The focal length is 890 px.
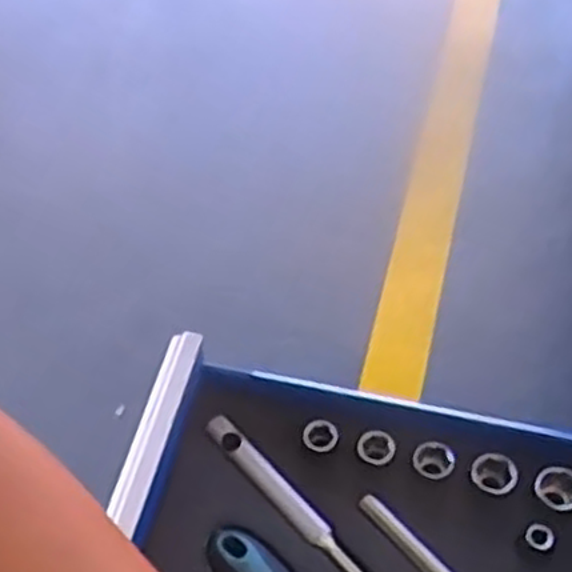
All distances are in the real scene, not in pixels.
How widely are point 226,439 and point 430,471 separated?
116 mm

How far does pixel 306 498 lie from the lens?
0.481m

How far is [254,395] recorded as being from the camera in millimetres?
513

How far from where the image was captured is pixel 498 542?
0.460 m

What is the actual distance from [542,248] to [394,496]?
1.395 meters

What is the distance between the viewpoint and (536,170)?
1.899 metres

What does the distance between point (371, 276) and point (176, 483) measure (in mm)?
1405

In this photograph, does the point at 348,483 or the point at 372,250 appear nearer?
the point at 348,483

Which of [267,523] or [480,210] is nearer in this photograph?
[267,523]

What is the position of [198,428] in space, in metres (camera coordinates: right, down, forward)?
(-0.051, 0.084, 0.512)

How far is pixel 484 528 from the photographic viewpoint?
46.4 centimetres

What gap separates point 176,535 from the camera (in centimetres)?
46.9

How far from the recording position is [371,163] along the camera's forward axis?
2135 millimetres

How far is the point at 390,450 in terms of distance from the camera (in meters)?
0.487

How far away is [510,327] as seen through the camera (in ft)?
5.683

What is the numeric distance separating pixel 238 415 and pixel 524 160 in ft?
5.050

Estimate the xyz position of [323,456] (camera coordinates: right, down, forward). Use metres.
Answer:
(0.021, 0.095, 0.490)

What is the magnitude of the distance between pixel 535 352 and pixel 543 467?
1279 mm

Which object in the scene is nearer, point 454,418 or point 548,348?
point 454,418

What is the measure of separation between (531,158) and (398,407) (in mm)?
1532

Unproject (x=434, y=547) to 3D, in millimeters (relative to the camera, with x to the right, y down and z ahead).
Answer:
(78, 137, 461)
